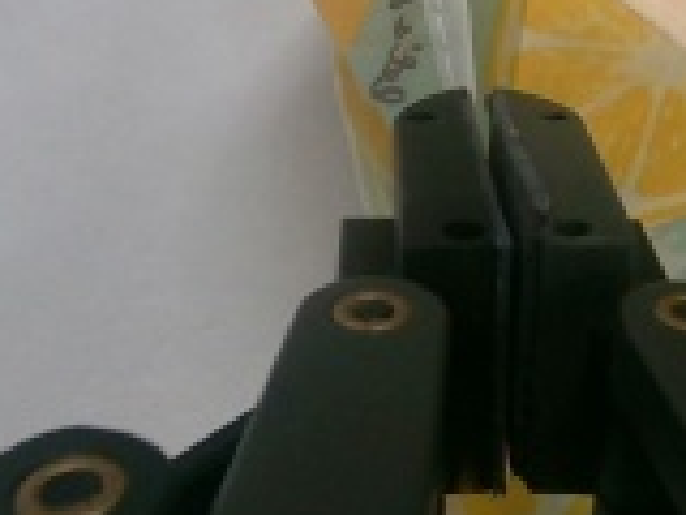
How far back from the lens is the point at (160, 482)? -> Looks like 64 mm.
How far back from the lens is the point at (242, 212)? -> Looks like 162 mm.
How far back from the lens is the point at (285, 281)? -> Looks like 159 mm.
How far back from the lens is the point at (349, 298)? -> Looks like 81 mm.
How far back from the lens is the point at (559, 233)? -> Looks like 86 mm.
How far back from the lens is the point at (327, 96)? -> Looks like 171 mm.
